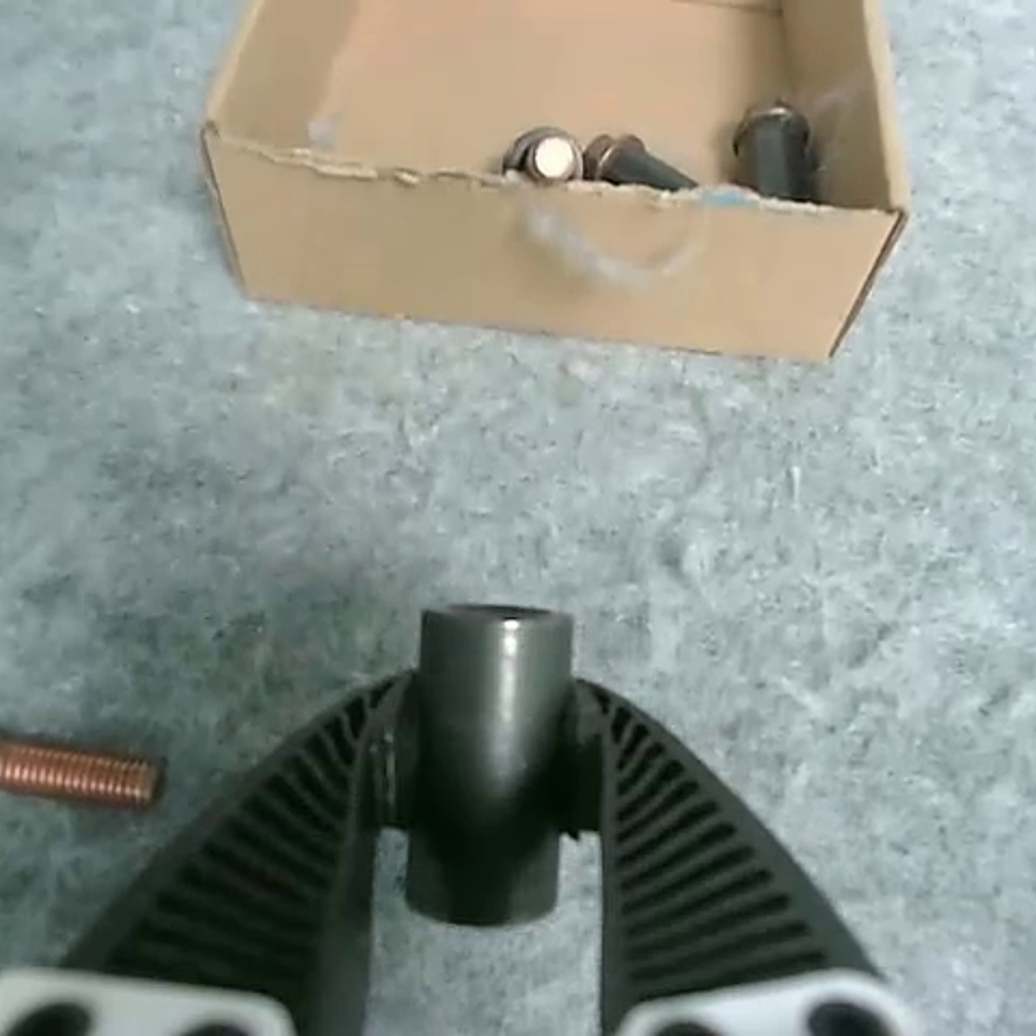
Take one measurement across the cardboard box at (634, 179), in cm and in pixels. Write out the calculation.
Real size ≈ 15.0 cm
Opposite edges: (210, 179), (905, 179)
Size in the image = 905 - 210 = 695 px
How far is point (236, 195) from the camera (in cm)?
21.4
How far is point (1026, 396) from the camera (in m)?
0.247
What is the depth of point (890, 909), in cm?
17.9
